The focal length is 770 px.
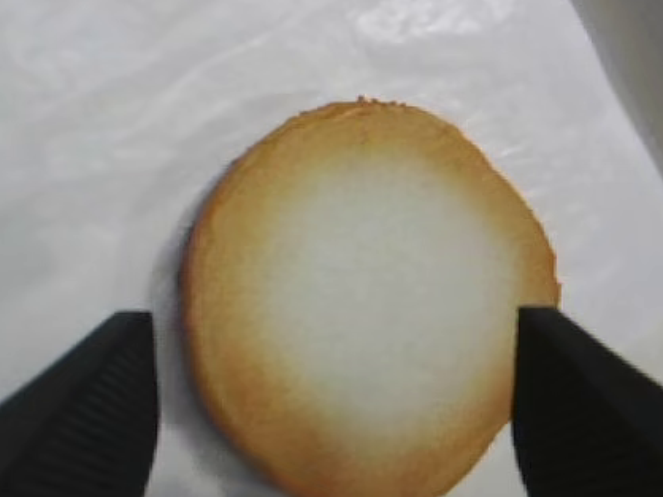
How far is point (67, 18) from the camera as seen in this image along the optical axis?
7.03 inches

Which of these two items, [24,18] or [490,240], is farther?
[490,240]

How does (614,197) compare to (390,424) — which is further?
(614,197)

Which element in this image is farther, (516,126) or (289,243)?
(516,126)

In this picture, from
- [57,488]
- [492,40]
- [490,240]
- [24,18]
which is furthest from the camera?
[492,40]

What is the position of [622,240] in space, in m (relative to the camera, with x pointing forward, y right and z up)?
(0.235, 0.087, 0.003)

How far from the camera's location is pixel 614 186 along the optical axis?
234mm

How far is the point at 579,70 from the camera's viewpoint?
23.1 centimetres

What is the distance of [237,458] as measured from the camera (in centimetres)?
19.2

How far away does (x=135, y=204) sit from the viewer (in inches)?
7.24

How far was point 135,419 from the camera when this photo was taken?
0.110 meters

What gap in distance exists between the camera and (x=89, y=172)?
180mm

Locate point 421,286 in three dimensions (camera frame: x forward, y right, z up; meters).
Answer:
(0.191, 0.022, -0.009)

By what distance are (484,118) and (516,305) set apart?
5.4 centimetres

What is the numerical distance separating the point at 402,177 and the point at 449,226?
0.018 meters

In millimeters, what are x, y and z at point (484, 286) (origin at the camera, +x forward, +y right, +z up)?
(197, 39, -9)

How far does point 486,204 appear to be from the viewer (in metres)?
0.198

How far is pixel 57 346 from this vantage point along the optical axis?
0.178m

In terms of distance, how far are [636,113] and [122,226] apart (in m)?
0.158

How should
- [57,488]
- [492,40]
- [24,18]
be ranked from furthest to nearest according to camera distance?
1. [492,40]
2. [24,18]
3. [57,488]

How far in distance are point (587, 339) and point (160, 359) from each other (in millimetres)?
110

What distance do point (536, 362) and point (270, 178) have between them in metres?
0.088

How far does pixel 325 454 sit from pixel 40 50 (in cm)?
11.3
